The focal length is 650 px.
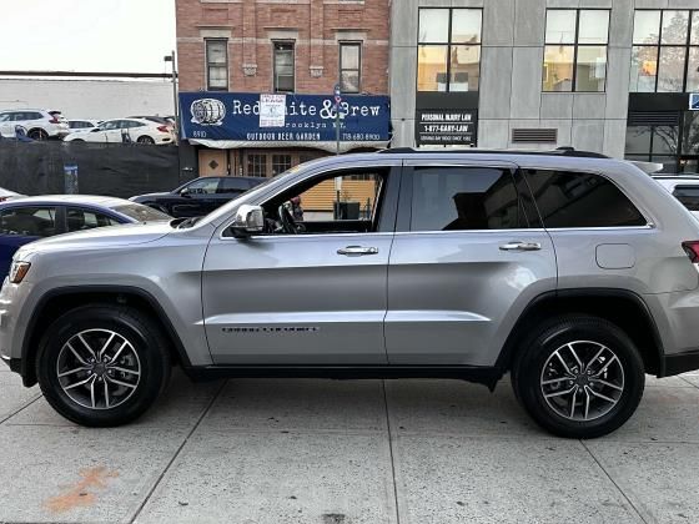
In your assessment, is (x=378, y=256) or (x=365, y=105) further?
(x=365, y=105)

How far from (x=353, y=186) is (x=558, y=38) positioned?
22601 mm

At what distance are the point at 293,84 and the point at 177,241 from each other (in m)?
22.9

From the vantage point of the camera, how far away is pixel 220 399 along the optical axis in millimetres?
5065

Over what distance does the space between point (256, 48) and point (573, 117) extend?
12.6m

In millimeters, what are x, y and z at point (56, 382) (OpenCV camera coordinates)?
(-1971, 812, 4377)

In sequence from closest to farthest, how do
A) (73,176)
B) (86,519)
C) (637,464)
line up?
1. (86,519)
2. (637,464)
3. (73,176)

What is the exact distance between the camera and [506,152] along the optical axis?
442cm

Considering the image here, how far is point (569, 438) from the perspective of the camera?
14.0 feet

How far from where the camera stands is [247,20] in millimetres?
25705

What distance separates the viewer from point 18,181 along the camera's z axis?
2331 centimetres

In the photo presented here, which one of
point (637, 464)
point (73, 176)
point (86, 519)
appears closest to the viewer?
point (86, 519)

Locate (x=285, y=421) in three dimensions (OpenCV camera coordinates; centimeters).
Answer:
(-46, 114, 461)

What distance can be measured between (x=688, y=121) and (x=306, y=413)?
81.8 feet

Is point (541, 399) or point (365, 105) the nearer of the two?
point (541, 399)

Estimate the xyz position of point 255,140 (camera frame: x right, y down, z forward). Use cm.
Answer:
(-366, -472, 2534)

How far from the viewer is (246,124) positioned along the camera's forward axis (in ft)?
83.0

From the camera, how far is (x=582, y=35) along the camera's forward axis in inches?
969

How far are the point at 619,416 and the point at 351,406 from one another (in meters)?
1.90

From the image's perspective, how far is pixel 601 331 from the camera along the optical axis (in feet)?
13.6

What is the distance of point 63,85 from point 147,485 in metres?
47.6

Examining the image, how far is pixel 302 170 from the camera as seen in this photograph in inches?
173

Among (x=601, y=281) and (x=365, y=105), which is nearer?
(x=601, y=281)
